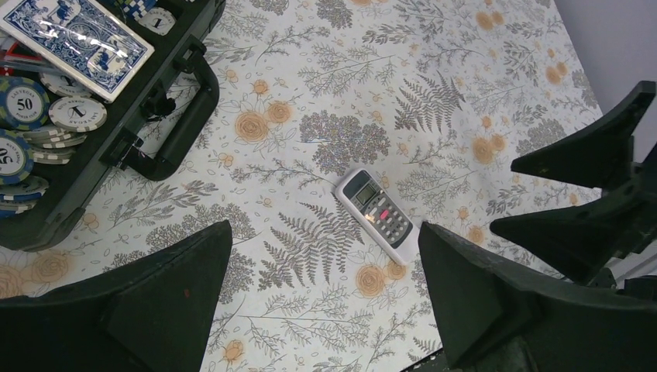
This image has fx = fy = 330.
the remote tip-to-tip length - 13 centimeters.
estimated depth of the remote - 42 centimeters.
